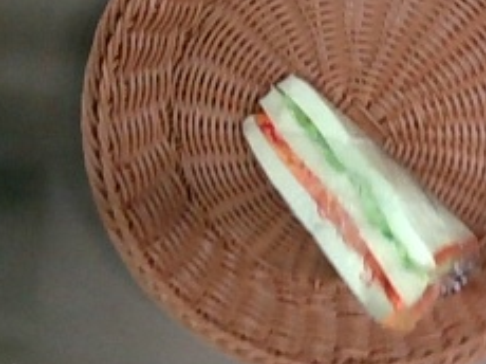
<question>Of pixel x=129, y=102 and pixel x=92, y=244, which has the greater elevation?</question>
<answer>pixel x=129, y=102</answer>
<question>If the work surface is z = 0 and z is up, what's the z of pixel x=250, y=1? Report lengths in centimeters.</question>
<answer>1.5 cm</answer>
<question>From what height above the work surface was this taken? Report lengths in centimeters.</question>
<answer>47.9 cm</answer>
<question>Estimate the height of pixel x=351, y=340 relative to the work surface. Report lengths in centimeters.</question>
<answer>3.9 cm</answer>
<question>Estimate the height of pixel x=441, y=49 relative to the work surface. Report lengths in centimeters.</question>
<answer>1.9 cm</answer>
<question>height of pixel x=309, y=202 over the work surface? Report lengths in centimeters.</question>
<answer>7.6 cm</answer>
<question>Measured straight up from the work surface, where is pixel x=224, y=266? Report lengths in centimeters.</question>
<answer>2.3 cm</answer>
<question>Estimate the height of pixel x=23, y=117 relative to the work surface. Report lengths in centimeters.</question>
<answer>0.0 cm</answer>
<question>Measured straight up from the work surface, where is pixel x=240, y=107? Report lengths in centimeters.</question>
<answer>1.6 cm</answer>
